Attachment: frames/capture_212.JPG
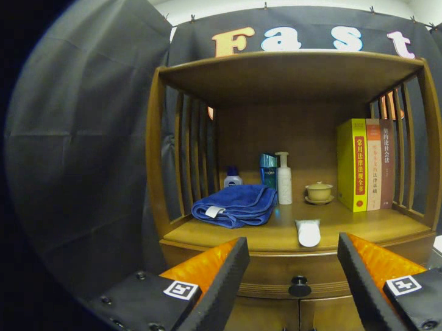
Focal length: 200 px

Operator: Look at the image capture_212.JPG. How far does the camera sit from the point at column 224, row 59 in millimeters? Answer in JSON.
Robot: {"estimate_mm": 358}
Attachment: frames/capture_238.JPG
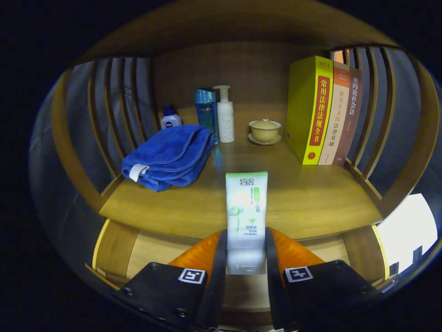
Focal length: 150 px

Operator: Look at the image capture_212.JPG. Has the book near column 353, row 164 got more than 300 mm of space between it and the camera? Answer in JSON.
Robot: {"estimate": true}
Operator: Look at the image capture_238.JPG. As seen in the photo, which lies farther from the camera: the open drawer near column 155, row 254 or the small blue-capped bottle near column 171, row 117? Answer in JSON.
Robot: {"estimate": "small blue-capped bottle"}
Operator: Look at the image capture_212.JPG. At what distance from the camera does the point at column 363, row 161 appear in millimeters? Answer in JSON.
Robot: {"estimate_mm": 428}
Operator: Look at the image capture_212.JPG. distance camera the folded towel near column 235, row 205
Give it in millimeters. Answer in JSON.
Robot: {"estimate_mm": 481}
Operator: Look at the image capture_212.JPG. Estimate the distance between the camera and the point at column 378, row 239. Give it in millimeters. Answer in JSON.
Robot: {"estimate_mm": 263}
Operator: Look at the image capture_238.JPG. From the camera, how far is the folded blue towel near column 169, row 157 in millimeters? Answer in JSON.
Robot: {"estimate_mm": 292}
